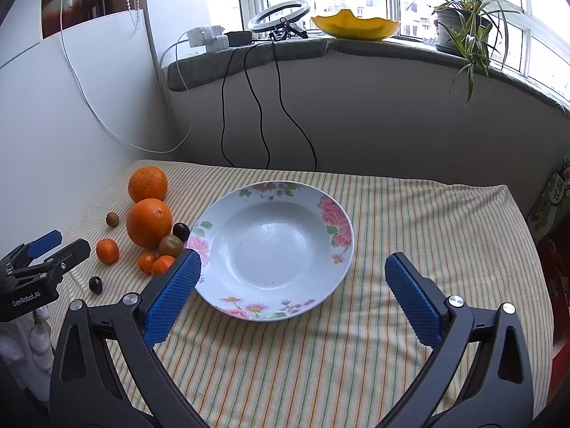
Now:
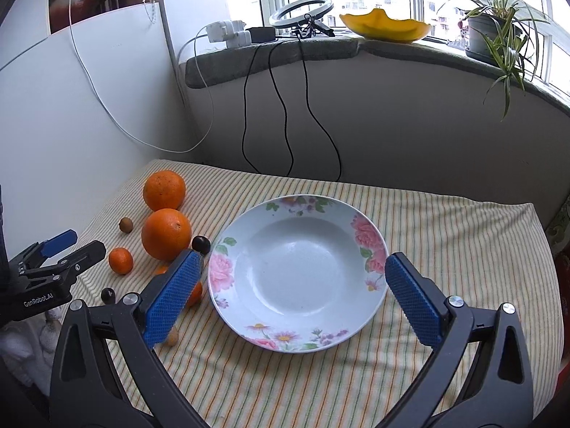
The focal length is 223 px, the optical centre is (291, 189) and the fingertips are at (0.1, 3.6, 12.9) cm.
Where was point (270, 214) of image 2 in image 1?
[243, 200]
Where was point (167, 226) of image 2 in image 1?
[149, 213]
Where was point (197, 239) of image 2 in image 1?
[177, 225]
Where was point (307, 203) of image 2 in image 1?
[277, 188]
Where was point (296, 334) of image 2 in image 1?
[266, 305]
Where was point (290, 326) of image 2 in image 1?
[261, 298]
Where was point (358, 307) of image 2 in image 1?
[324, 278]
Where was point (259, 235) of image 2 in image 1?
[234, 219]
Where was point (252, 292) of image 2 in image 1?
[227, 269]
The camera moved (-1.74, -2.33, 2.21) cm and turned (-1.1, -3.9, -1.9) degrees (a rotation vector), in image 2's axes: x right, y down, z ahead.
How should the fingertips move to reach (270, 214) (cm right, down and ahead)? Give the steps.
Same point in image 1: (243, 200)
Lens distortion: small
With the camera's turn undone = (243, 200) rotated by (1.1, 3.9, 1.9) degrees = (258, 194)
Shift in y = 194 - 214 = -20 px
Pixels from centre = 194 - 189 = 5 px
Depth = (focal length × move down - pixels from centre × move ahead) / shift = (223 × (-2.33) - 5 × 2.21) / (-20) = (-519.59 - 11.05) / (-20) = -530.64 / (-20) = 26.5 cm
Right of the camera = (x - centre x) × depth / focal length = (270 - 291) × 26.5 / 223 = -2.5 cm
Down from the camera = (y - centre y) × depth / focal length = (214 - 189) × 26.5 / 223 = 3.0 cm
Offset = (right, down, depth) - fingertips = (-2.5, 3.0, 26.5) - (0.1, 3.6, 12.9) = (-2.6, -0.6, 13.6) cm
Would the fingertips close on that exact spot? no
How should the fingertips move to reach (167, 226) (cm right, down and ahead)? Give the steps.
Same point in image 1: (149, 213)
Lens distortion: too large to triangulate
Depth by eye ≈ 22.6 cm
Right of the camera ≈ -14.2 cm
Down from the camera ≈ 4.3 cm
Offset = (right, down, depth) - fingertips = (-14.2, 4.3, 22.6) - (0.1, 3.6, 12.9) = (-14.3, 0.7, 9.7) cm
Would the fingertips close on that exact spot? no
